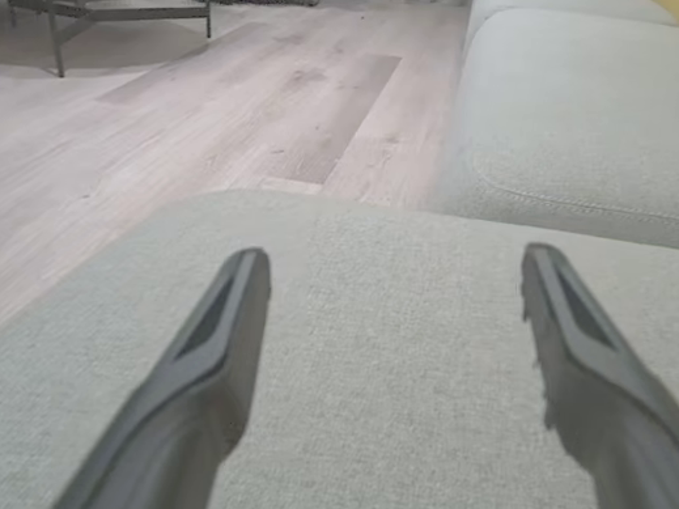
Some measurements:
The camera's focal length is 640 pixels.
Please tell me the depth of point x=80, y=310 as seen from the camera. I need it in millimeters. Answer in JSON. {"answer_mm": 391}
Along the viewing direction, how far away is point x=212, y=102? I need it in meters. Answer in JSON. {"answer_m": 1.801}
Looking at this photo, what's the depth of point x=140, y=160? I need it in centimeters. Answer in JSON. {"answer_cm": 143.9}
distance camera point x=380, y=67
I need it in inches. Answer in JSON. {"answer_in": 88.6}
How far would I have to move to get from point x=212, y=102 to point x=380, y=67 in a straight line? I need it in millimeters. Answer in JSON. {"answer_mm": 715}
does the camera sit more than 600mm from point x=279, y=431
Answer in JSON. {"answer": false}
